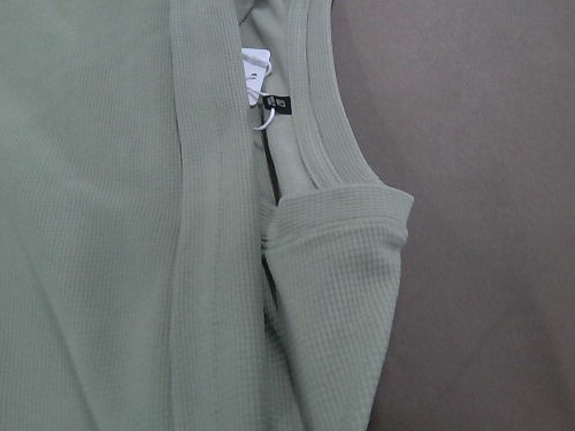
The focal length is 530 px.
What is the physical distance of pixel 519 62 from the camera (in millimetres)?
280

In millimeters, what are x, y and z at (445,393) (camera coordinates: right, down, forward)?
(66, 74, 221)

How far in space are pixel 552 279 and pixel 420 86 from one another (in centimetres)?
11.9

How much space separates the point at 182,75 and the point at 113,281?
0.118 m

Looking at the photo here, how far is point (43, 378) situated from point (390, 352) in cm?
16.0

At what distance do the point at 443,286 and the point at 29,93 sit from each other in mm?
262

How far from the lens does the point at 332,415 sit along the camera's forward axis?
17.6 cm

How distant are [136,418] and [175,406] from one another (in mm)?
28

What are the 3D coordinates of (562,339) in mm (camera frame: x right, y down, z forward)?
(117, 53, 223)

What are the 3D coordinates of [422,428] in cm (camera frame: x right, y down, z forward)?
(5.5, 8.7, 21.9)

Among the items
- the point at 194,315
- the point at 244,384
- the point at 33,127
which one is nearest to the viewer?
the point at 244,384

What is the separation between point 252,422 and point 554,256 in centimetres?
15.1

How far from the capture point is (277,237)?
224 millimetres

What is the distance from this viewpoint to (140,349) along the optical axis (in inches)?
9.62

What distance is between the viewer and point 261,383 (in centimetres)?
19.8

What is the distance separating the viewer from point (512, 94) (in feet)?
0.898

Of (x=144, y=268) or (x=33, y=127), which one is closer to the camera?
(x=144, y=268)

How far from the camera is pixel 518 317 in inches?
9.04

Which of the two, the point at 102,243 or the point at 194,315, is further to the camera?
the point at 102,243

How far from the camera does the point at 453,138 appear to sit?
0.268 metres

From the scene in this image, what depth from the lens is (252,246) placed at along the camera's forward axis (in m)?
0.226

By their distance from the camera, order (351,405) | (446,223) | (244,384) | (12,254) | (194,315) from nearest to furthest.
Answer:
(351,405) < (244,384) < (194,315) < (446,223) < (12,254)

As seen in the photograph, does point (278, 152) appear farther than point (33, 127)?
No
